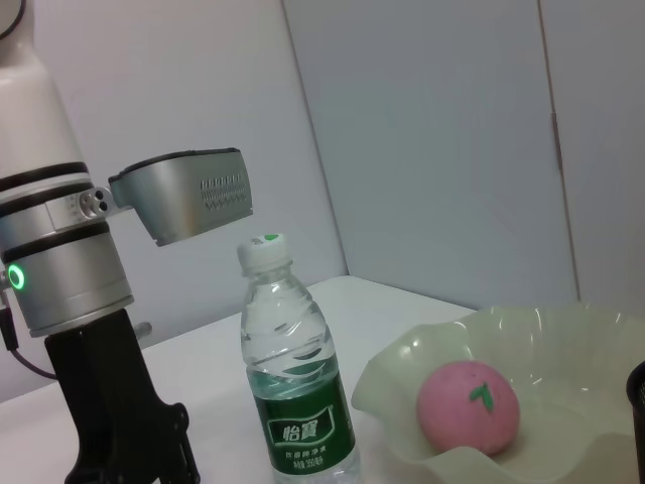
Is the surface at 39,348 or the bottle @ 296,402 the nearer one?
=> the bottle @ 296,402
